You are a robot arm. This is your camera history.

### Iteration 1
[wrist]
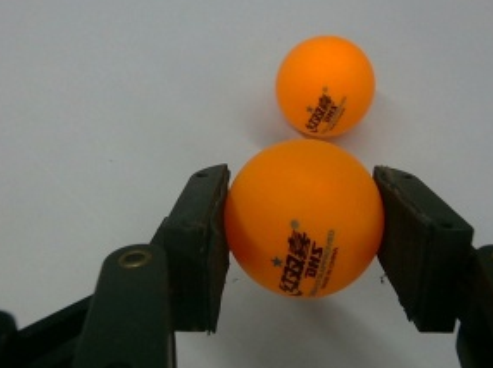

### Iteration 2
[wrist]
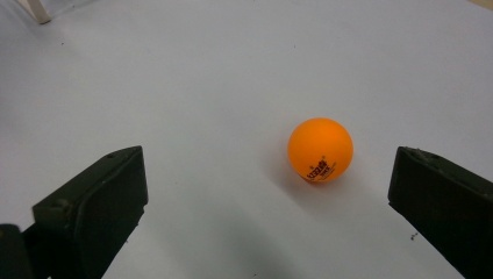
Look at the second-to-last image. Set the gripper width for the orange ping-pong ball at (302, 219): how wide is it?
I'd estimate 0.033 m.
